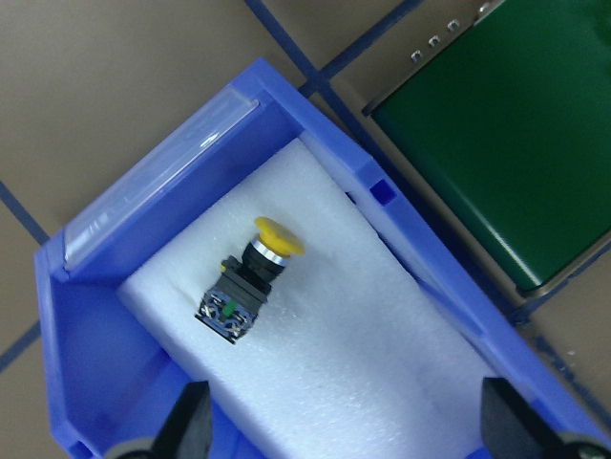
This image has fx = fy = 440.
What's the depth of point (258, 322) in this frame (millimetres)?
311 millimetres.
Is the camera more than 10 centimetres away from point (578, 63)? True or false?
True.
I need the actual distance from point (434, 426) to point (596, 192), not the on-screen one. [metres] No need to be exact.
0.19 metres.
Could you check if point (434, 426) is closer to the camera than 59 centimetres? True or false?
True.
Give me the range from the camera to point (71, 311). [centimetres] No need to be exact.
26 centimetres.
